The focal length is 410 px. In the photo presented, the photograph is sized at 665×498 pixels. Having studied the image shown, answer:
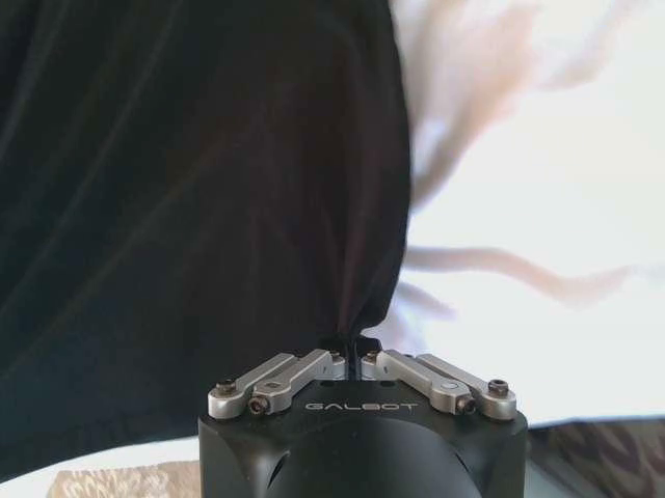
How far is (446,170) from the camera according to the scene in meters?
0.223

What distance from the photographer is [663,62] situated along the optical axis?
7.31 inches

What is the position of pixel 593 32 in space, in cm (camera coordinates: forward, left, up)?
(19.5, -12.9, 10.7)

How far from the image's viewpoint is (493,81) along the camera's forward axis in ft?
0.691

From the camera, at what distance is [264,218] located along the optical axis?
25.3cm

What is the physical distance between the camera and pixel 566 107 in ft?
0.655

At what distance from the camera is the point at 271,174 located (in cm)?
25.2

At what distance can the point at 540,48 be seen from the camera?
0.202m

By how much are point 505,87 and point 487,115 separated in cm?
1.6

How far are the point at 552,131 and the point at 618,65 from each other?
0.131ft

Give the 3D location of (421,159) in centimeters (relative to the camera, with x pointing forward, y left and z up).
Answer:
(22.9, -5.3, 5.3)

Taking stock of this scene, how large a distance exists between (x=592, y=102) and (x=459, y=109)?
0.063 metres

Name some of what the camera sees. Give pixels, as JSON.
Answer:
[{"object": "shirt", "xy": [187, 208]}]

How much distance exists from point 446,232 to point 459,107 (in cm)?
6.9

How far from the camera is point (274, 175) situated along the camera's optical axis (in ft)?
0.826
